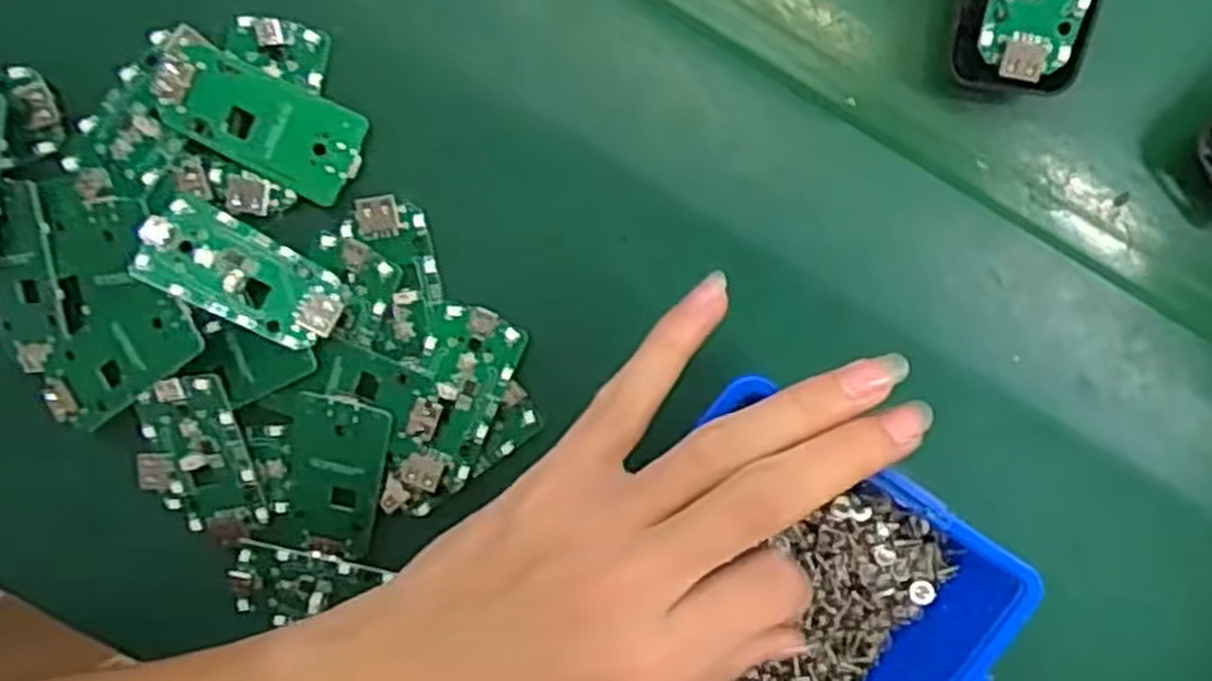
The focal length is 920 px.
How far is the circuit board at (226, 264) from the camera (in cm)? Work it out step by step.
Opposite edges: (139, 225), (338, 321)
Actual size ≈ 7.2 cm
Size in the image = √((338 − 139)² + (321 − 225)²) = 221 px
Depth = focal length × actual size / size in the image = 920 × 7.2 / 221 = 30.0 cm
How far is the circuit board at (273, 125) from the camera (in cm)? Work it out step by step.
Opposite edges: (154, 71), (359, 170)
Actual size ≈ 7.4 cm
Size in the image = √((359 − 154)² + (170 − 71)²) = 228 px
Depth = focal length × actual size / size in the image = 920 × 7.4 / 228 = 29.9 cm
